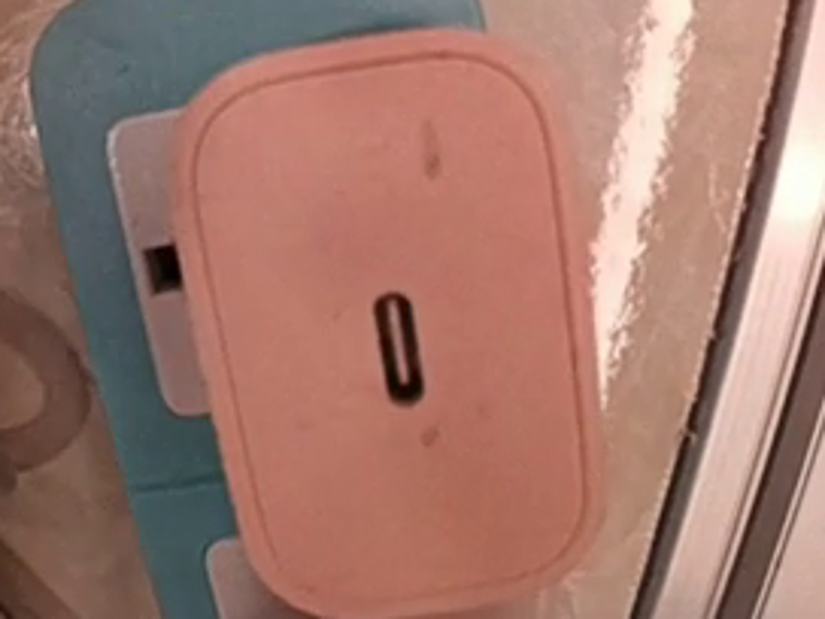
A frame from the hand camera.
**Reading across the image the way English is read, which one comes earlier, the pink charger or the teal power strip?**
the teal power strip

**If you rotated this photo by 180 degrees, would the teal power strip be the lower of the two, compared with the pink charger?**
yes

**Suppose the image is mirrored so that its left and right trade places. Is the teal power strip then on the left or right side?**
right

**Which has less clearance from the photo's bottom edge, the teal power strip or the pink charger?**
the pink charger

